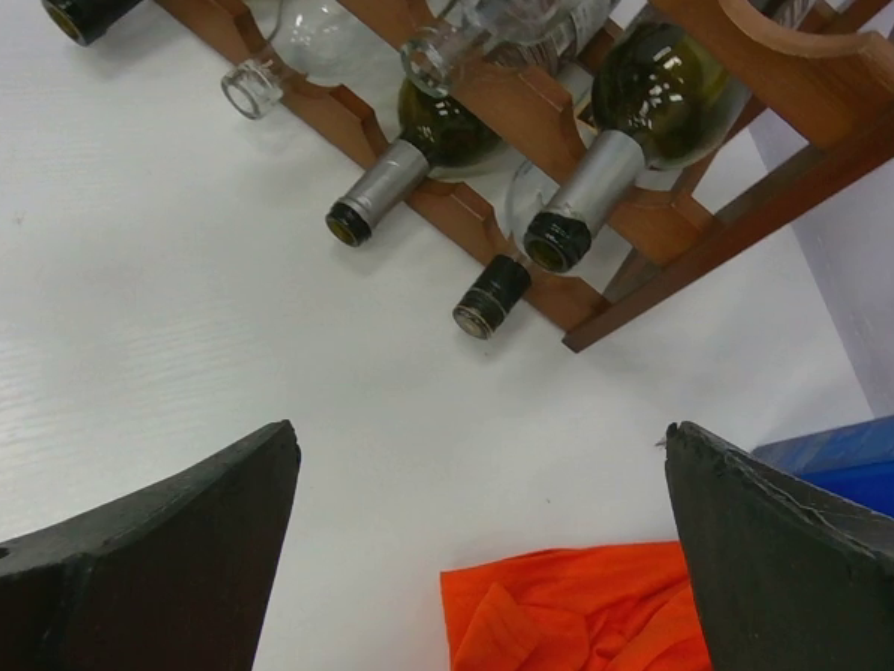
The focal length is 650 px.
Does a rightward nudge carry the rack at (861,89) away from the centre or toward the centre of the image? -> Away from the centre
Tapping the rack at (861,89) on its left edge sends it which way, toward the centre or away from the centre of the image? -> Away from the centre
